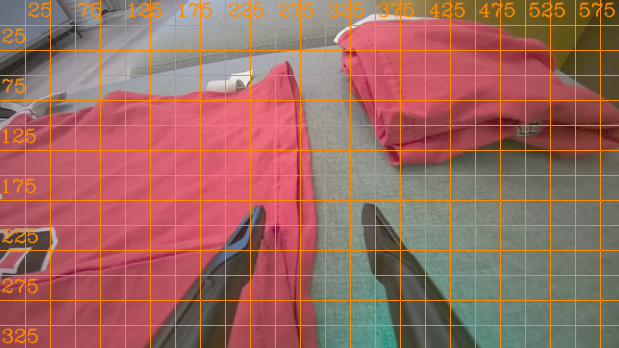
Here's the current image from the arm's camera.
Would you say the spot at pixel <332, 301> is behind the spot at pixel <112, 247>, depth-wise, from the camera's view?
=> nope
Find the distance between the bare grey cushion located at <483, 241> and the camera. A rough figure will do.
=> 11 centimeters
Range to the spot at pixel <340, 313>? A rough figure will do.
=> 10 centimeters
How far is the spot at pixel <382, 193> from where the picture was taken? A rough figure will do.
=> 13 centimeters
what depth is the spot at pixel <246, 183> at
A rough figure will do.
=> 14 centimeters
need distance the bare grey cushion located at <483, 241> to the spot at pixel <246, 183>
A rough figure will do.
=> 13 centimeters
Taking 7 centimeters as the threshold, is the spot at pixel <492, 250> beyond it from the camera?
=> yep
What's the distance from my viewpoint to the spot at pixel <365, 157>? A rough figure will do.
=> 15 centimeters
